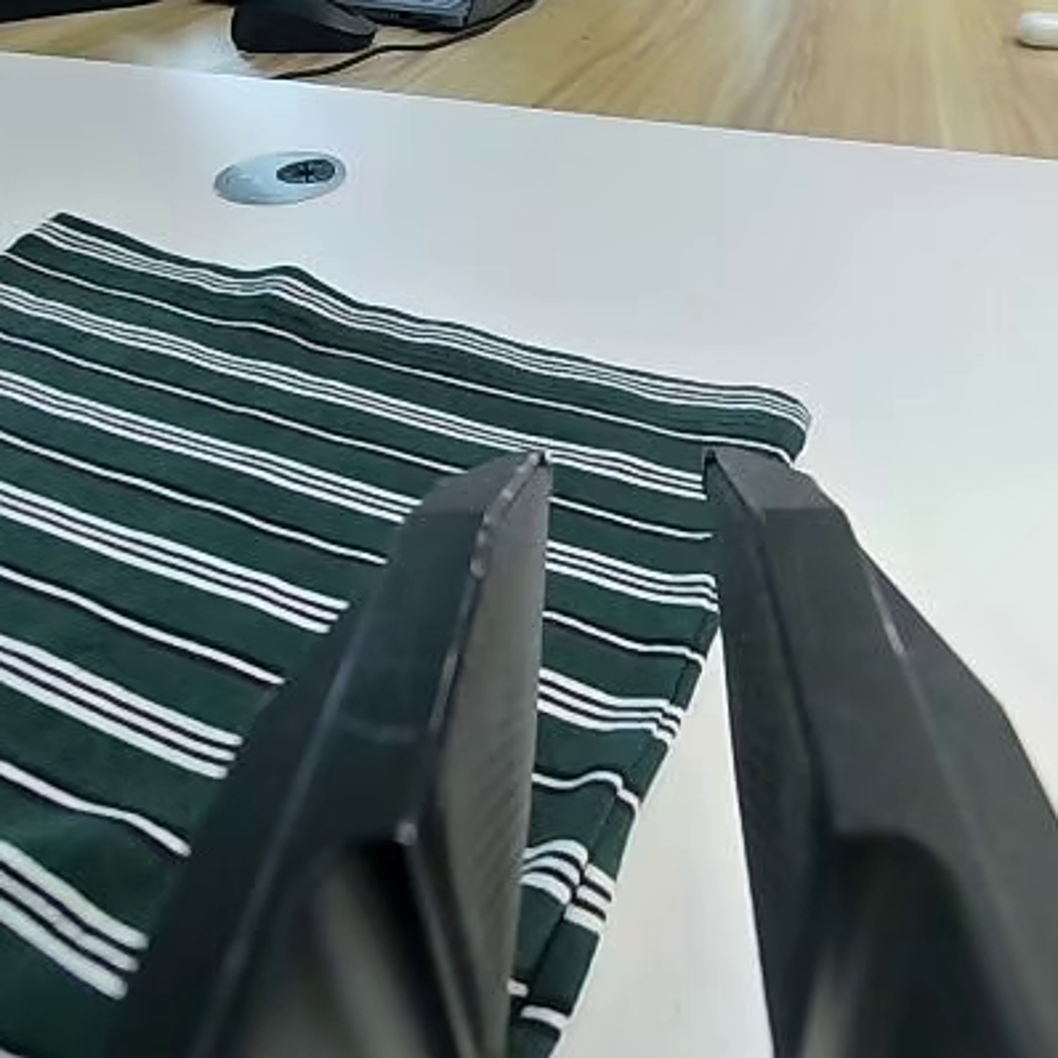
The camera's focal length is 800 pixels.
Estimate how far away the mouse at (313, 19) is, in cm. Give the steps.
Physical size ≈ 9.0 cm
Opposite edges: (232, 19), (368, 19)
Size in pixels = 368 - 232 = 136 px
Distance from the camera = focal length * physical size / size in pixels = 800 * 9.0 / 136 = 52.9 cm
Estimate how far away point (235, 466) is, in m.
0.235
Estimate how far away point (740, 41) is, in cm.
60.5
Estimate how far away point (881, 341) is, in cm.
29.1
